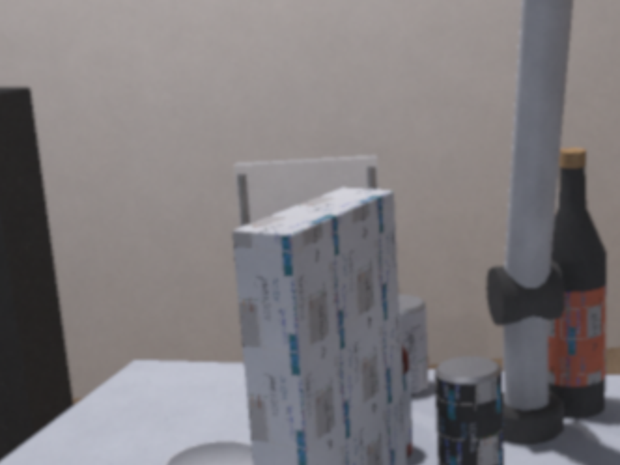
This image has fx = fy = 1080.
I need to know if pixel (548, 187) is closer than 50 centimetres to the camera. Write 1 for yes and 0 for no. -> 0
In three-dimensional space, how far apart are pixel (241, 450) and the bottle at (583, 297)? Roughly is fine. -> About 40 centimetres.
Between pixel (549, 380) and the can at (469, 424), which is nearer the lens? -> Looks like the can at (469, 424).
